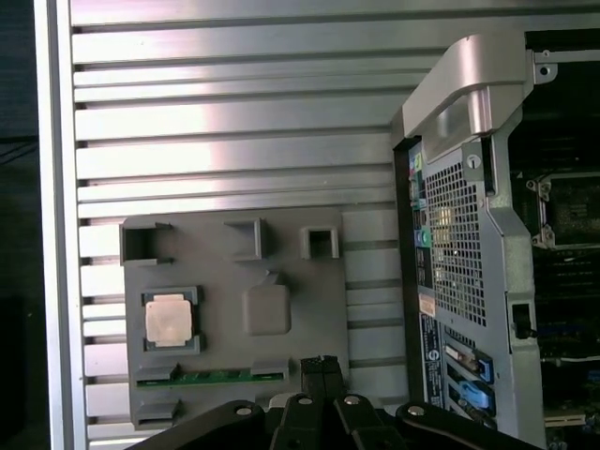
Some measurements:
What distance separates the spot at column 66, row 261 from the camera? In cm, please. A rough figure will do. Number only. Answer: 38
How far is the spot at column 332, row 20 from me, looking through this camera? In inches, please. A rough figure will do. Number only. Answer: 15
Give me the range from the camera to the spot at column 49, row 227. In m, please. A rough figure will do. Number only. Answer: 0.37
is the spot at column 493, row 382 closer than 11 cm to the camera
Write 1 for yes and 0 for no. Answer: 0
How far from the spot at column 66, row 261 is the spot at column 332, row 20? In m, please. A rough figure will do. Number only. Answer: 0.37
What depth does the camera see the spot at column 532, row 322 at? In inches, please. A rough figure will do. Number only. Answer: 8
